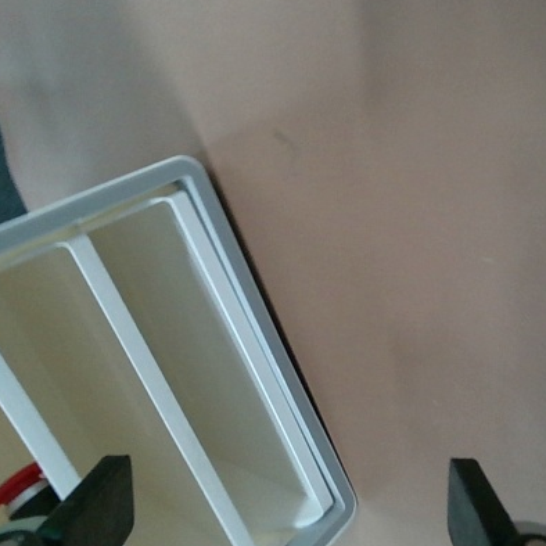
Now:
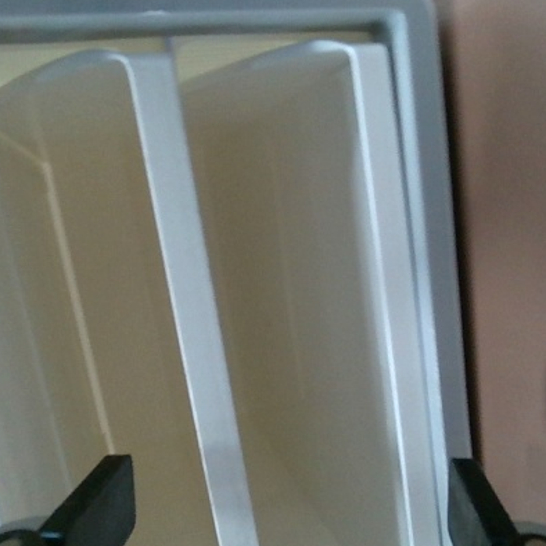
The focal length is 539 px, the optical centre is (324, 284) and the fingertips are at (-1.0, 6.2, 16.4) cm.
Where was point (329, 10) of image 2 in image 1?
[150, 188]
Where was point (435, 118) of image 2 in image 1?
[221, 218]
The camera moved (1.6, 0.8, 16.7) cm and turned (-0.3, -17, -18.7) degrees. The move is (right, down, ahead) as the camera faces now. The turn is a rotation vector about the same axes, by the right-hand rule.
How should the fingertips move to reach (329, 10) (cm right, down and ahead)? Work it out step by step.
In image 1: (150, 188)
Lens distortion: small
Corrected for the turn = (150, 188) rotated by (0.3, 17, 18.7) degrees = (351, 166)
Disparity in y = 166 - 10 = 156 px
Pixels from centre = 166 - 284 = -118 px
Depth = (focal length * move down - pixels from centre * move ahead) / disparity = (539 * 0.8 - (-118) * 16.7) / 156 = (431.2 - (-1970.6)) / 156 = 2401.8 / 156 = 15.4 cm
Right of the camera = (x - centre x) * depth / focal length = (329 - 324) * 15.4 / 539 = 0.1 cm
Down from the camera = (y - centre y) * depth / focal length = (10 - 284) * 15.4 / 539 = -7.8 cm
Offset = (right, down, depth) - fingertips = (0.1, -7.8, 15.4) - (-1.0, 6.2, 16.4) = (1.1, -14.0, -1.0) cm
Between the fingers? no
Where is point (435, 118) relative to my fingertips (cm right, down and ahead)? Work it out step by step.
In image 1: (221, 218)
Lens distortion: small
Corrected for the turn = (221, 218) rotated by (0.3, 17, 18.7) degrees = (406, 212)
Disparity in y = 212 - 118 = 94 px
Pixels from centre = 212 - 284 = -72 px
Depth = (focal length * move down - pixels from centre * move ahead) / disparity = (539 * 0.8 - (-72) * 16.7) / 94 = (431.2 - (-1202.4)) / 94 = 1633.6 / 94 = 17.4 cm
Right of the camera = (x - centre x) * depth / focal length = (435 - 324) * 17.4 / 539 = 3.6 cm
Down from the camera = (y - centre y) * depth / focal length = (118 - 284) * 17.4 / 539 = -5.4 cm
Offset = (right, down, depth) - fingertips = (3.6, -5.4, 17.4) - (-1.0, 6.2, 16.4) = (4.6, -11.6, 1.0) cm
Between the fingers? no
